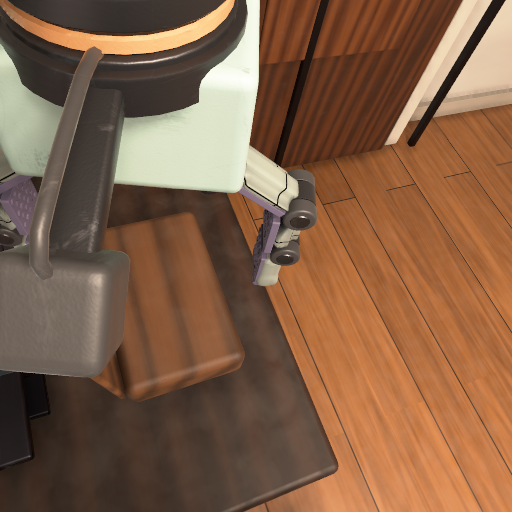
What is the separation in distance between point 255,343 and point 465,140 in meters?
1.801

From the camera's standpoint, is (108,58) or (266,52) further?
(266,52)

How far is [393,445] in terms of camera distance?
132.8 cm

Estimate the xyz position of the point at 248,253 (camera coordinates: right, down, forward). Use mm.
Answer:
(-11, -4, 693)

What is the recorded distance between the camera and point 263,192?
0.612 ft

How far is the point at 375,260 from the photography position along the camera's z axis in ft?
5.393

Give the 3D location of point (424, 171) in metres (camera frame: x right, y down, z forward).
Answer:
(0.690, -0.346, 1.905)

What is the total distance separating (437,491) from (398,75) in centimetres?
129.0

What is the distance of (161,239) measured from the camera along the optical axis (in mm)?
595

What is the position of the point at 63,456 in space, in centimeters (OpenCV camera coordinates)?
(-21.6, 22.5, 52.1)

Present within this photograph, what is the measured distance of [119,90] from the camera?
0.372ft

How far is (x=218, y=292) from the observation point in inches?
22.46

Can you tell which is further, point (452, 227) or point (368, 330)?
point (452, 227)

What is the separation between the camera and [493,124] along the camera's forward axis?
83.66 inches

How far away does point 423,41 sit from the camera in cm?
147.1

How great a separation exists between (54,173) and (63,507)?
52.6 centimetres

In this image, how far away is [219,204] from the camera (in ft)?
2.393

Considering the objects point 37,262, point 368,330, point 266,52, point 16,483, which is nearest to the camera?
point 37,262

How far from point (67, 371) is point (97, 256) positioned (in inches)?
0.94

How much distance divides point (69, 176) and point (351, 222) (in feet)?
5.443

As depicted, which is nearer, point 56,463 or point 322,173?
point 56,463

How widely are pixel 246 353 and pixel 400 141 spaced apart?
161.9 centimetres

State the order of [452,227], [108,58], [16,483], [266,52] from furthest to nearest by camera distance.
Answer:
[452,227]
[266,52]
[16,483]
[108,58]
